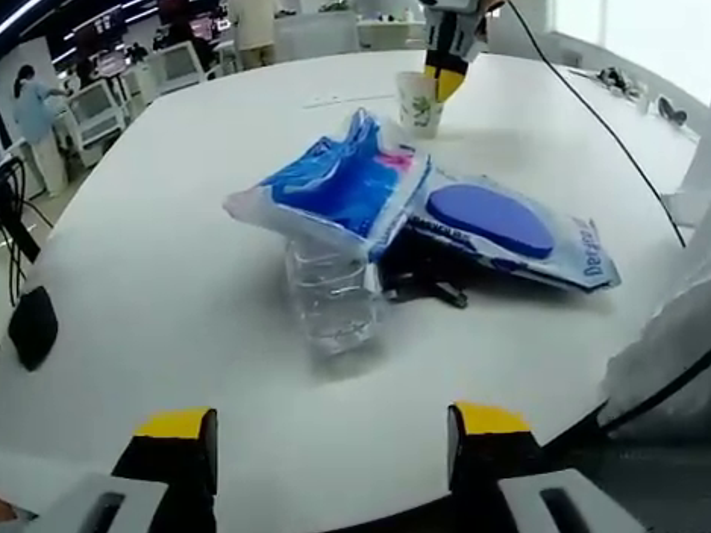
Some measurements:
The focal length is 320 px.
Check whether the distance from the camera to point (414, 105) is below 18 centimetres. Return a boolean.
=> false
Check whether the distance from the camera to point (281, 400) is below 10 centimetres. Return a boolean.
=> false
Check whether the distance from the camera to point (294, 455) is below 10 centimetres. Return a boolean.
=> false
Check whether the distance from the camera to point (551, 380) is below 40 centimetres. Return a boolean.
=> true
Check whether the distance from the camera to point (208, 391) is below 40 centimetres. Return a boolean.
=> true
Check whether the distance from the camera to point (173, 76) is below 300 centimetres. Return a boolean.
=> true
